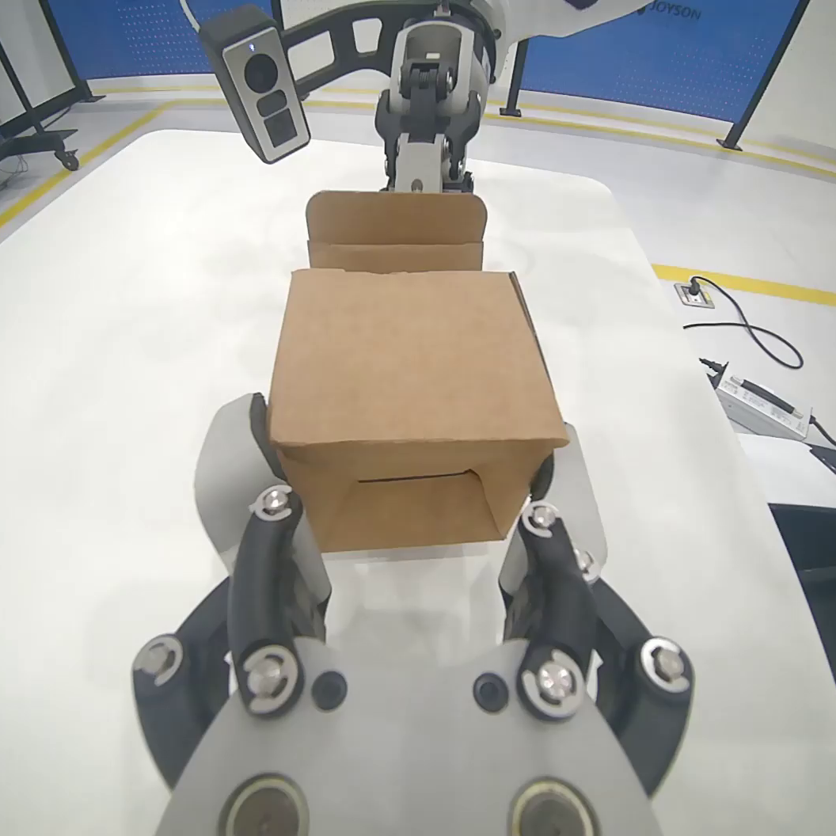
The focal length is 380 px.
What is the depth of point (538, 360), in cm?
11.3
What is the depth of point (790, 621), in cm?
17.6
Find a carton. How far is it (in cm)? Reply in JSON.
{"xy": [404, 364], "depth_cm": 10.9}
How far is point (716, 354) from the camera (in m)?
1.173
